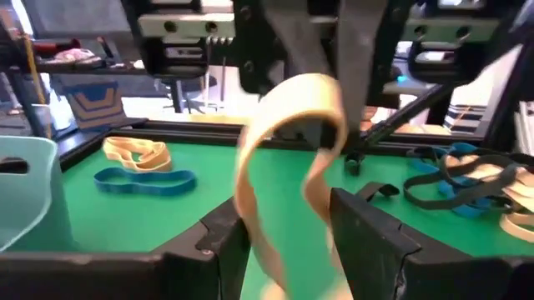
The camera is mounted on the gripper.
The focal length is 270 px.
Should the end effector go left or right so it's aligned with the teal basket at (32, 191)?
Left for the teal basket at (32, 191).
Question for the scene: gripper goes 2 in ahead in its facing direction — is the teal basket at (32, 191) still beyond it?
yes
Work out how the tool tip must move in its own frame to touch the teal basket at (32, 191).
Shift 10.0 in left, 3.0 in down and 5.8 in forward.
